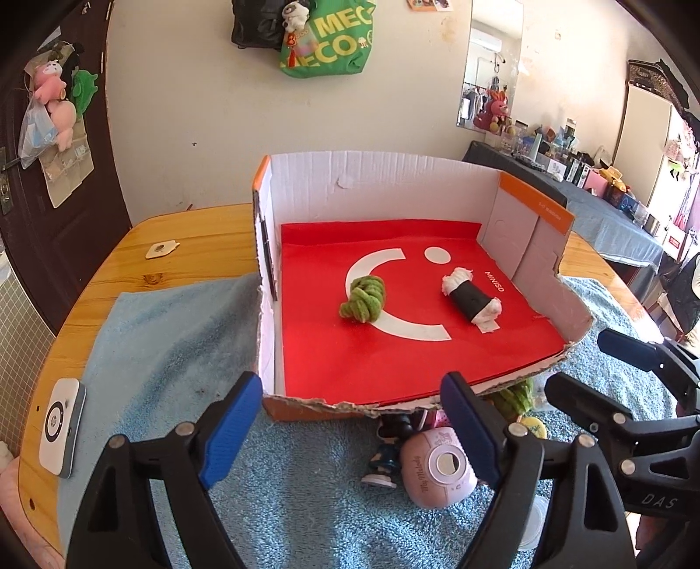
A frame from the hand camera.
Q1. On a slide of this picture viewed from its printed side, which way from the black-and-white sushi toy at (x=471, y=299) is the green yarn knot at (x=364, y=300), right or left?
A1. left

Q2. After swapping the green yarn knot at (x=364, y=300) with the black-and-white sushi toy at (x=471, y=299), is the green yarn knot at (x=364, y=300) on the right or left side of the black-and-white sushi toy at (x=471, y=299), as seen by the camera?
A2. right

